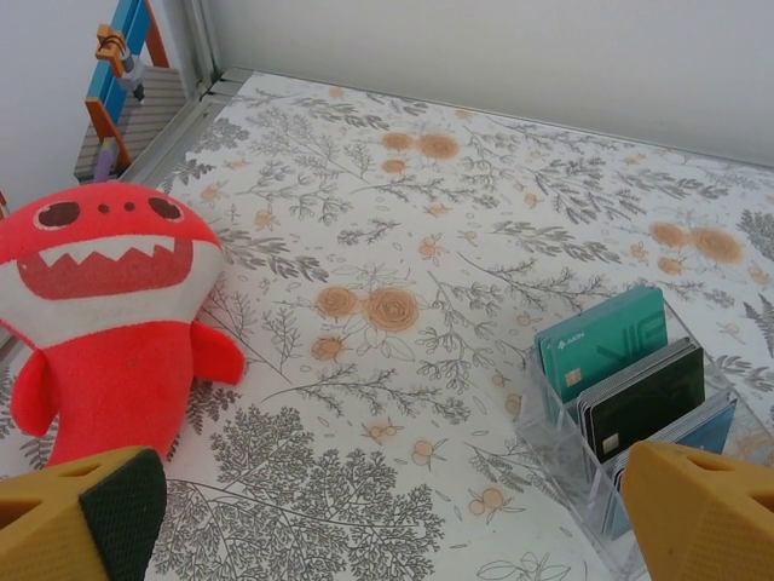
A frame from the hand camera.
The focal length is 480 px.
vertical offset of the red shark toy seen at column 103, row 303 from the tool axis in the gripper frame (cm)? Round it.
Down 4 cm.

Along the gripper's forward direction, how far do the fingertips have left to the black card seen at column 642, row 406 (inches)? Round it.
5 in.

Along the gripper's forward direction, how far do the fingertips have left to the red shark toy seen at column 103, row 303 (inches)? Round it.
6 in.

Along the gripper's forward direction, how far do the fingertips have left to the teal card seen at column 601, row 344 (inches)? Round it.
6 in.

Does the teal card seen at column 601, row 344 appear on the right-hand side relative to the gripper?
Yep.

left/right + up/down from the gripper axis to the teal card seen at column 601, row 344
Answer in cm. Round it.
Right 12 cm, then down 7 cm.

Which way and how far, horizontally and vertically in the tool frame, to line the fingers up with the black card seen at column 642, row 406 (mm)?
Right 138 mm, then down 95 mm.

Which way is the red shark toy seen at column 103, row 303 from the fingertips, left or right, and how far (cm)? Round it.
Left 15 cm.

